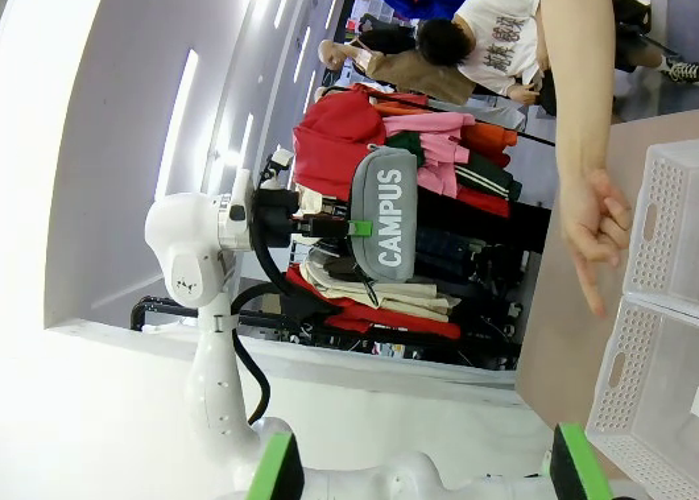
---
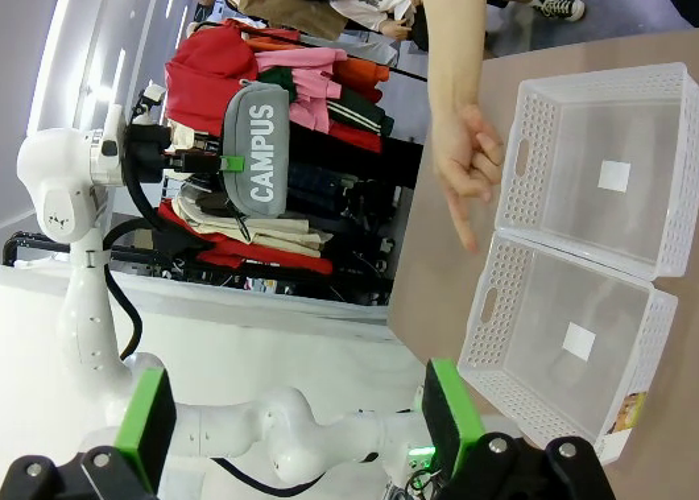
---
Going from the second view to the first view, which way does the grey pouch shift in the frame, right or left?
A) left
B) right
B
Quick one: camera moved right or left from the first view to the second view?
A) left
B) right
B
